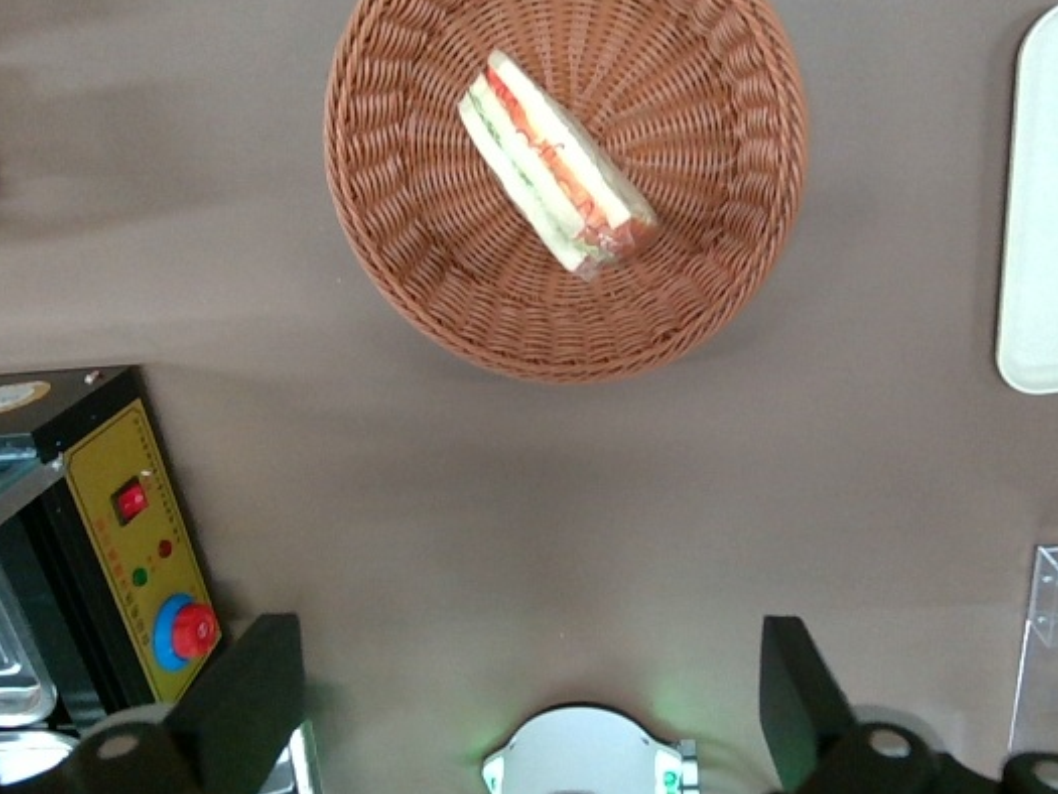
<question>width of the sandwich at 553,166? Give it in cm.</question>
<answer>6cm</answer>
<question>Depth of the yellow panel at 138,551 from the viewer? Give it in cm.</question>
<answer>57cm</answer>
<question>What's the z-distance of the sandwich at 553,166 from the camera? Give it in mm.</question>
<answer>436mm</answer>
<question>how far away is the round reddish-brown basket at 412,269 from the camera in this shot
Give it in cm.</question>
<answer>52cm</answer>
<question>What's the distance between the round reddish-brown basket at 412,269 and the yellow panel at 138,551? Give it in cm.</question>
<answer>30cm</answer>
